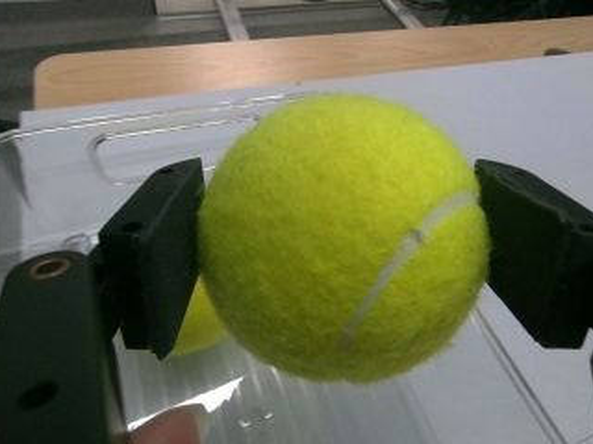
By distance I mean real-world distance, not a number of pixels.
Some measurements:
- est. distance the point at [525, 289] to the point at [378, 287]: 3.6 cm
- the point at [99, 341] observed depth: 6.0 cm
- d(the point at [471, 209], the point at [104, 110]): 28.2 cm
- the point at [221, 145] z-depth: 28.7 cm
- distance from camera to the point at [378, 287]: 7.8 cm
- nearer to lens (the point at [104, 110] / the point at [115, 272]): the point at [115, 272]
